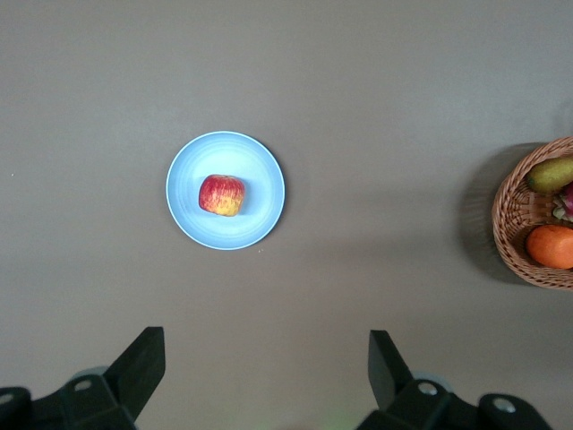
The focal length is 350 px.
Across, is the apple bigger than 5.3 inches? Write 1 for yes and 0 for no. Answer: 0
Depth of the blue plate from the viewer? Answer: 23.6 inches
